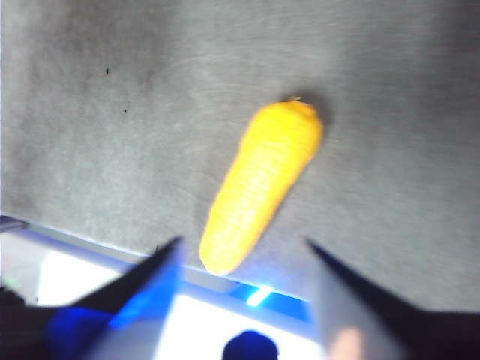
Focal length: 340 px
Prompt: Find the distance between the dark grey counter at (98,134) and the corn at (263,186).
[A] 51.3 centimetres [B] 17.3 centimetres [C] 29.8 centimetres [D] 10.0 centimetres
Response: [B]

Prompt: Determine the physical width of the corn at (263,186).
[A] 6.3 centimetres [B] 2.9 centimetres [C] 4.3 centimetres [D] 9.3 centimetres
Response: [C]

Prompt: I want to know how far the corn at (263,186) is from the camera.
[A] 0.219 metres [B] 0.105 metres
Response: [A]

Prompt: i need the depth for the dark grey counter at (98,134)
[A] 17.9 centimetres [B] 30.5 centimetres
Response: [B]

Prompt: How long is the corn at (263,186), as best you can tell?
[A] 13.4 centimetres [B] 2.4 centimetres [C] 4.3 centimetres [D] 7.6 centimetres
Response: [A]

